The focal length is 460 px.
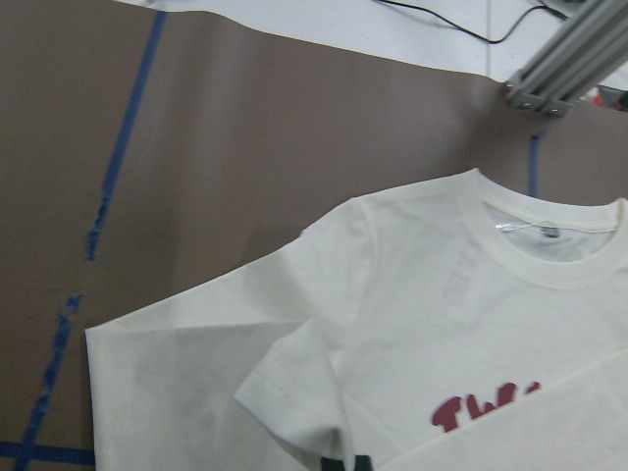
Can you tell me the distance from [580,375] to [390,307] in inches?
7.28

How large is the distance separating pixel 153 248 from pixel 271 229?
10.0 centimetres

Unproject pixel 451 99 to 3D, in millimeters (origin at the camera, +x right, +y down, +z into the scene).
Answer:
(144, -145, 479)

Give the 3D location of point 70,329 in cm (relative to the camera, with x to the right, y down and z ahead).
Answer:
(-18.8, 7.0, 35.0)

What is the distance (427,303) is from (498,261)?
87mm

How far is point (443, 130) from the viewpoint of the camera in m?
0.466

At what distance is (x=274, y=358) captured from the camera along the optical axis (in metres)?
0.238

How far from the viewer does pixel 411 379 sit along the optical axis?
1.257 ft

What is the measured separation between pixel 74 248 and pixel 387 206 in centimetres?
27.2

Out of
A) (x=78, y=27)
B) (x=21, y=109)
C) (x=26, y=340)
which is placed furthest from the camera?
(x=78, y=27)

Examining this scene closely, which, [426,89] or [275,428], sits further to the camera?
[426,89]

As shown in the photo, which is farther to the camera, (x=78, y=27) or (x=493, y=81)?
(x=493, y=81)

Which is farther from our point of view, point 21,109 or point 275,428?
point 21,109

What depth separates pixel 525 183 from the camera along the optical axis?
465mm

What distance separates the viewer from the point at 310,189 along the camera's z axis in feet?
1.381

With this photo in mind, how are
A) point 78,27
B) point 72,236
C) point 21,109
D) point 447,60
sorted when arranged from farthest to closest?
point 447,60
point 78,27
point 21,109
point 72,236

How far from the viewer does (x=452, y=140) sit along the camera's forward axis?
0.464m

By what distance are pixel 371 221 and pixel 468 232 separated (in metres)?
0.096

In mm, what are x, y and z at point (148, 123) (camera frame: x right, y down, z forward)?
(-149, -104, 411)

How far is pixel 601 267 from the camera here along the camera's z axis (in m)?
0.451

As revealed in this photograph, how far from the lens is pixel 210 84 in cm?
43.4

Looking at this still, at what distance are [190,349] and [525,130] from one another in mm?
399

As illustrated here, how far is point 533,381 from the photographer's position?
1.314 ft
